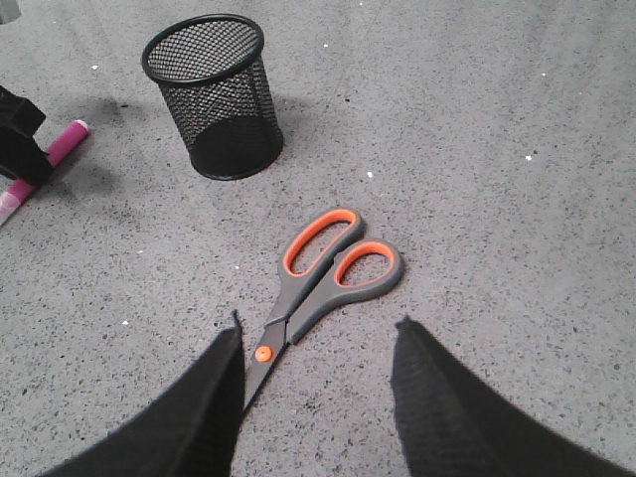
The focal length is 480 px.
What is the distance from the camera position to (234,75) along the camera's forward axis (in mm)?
337

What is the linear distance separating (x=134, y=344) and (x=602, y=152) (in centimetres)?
35.9

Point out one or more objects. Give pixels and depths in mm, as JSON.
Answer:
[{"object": "scissors", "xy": [328, 260], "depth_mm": 325}, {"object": "pen", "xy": [66, 139], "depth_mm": 447}]

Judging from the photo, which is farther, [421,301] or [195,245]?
[195,245]

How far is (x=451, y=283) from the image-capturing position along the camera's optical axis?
31.2cm

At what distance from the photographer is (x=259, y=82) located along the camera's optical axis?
1.202 ft

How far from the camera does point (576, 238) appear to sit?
1.054 feet

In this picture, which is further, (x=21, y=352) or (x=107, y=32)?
(x=107, y=32)

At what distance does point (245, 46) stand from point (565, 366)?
30.5 centimetres

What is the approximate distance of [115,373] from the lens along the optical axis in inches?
11.85

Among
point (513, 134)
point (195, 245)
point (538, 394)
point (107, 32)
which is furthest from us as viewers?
point (107, 32)

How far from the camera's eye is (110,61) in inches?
21.64

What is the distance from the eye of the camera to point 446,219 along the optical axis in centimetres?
34.6

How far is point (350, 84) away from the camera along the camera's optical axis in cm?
46.6

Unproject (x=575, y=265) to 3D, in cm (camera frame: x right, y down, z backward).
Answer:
(16.0, 2.4, -30.9)

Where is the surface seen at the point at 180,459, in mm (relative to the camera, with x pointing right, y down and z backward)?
(-19, 30, -65)

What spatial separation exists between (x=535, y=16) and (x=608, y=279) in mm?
322
